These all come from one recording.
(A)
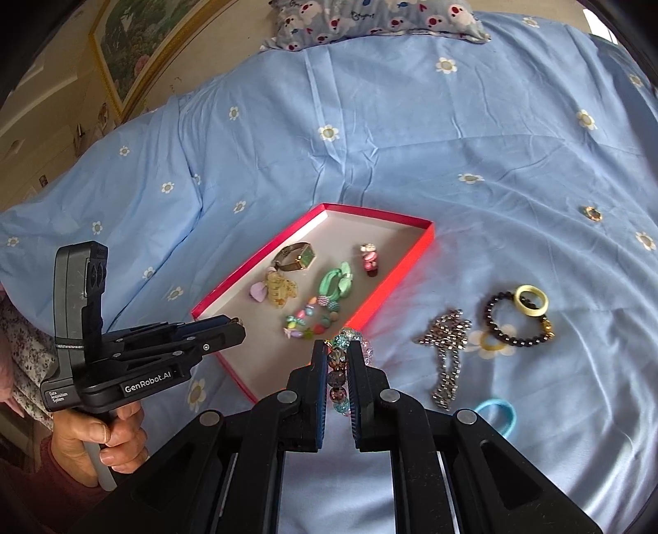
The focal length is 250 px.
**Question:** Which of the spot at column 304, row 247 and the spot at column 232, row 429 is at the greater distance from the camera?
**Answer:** It would be the spot at column 304, row 247.

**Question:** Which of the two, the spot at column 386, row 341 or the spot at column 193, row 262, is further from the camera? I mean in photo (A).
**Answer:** The more distant is the spot at column 193, row 262.

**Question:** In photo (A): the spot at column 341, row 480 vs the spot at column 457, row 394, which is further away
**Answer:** The spot at column 457, row 394 is further away.

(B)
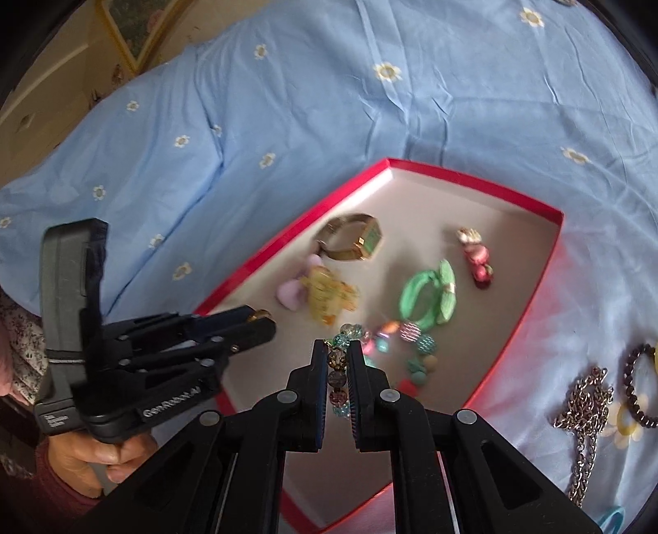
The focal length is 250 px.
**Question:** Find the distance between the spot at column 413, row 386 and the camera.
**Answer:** Its depth is about 13.6 cm.

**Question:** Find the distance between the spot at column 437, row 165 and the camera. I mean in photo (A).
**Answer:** 41.8 cm from the camera.

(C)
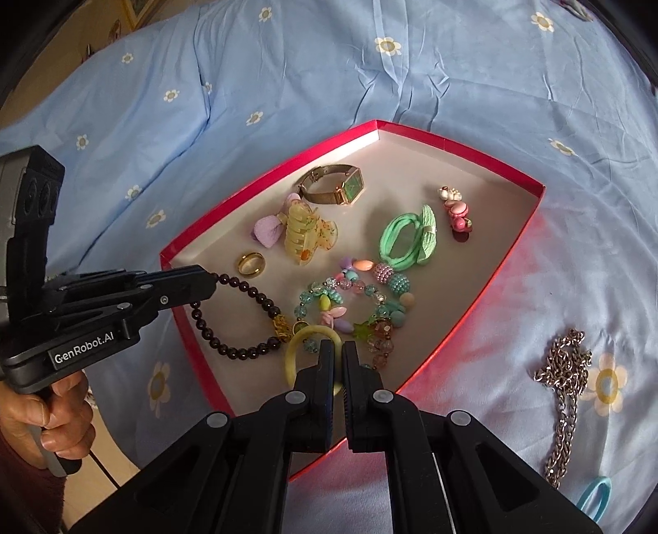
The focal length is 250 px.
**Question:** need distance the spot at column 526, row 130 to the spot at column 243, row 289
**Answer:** Best guess: 40.4 cm.

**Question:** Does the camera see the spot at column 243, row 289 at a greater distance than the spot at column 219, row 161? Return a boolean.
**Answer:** False

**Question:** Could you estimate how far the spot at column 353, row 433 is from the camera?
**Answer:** That's 6.5 cm.

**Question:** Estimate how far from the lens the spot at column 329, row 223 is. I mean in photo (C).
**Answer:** Around 17.5 cm.

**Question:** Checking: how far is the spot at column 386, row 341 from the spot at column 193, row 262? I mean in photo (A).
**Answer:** roughly 52.6 cm

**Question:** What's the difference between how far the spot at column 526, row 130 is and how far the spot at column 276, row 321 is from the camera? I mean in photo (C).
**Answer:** Just about 7.3 cm.

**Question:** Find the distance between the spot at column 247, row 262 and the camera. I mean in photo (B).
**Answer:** That's 23.0 cm.

